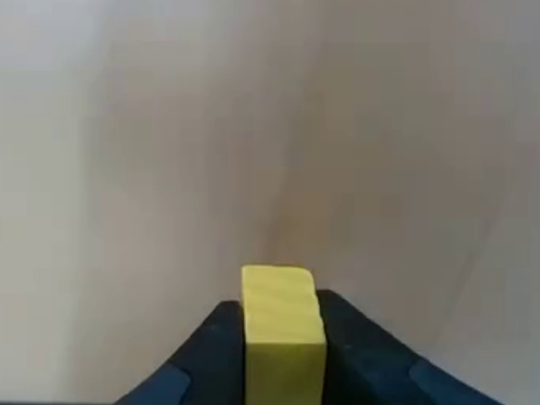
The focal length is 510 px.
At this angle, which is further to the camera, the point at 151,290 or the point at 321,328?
the point at 151,290

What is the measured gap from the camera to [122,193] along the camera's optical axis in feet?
0.40

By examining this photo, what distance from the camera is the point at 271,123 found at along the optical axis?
11.5 cm

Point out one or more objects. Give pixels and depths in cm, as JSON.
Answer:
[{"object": "small yellow block", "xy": [277, 366], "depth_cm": 8.1}]

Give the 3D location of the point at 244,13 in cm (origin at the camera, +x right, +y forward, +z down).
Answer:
(-0.6, 10.6, -3.8)

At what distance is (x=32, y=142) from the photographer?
0.384 ft

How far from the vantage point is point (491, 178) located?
0.388 feet

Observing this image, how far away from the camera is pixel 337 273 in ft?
0.42

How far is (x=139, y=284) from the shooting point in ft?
0.43

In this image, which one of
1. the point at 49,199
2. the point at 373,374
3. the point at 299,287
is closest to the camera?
the point at 373,374

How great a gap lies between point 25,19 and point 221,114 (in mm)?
47

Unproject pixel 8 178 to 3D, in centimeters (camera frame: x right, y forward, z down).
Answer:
(-6.5, 12.1, -0.6)

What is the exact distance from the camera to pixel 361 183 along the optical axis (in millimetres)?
119

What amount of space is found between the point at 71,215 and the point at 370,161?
0.241ft

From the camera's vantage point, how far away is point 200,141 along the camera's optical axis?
0.12 metres

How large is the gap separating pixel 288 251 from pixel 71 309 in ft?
0.20

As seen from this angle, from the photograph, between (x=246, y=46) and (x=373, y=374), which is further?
(x=246, y=46)

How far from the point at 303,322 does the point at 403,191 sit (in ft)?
0.15
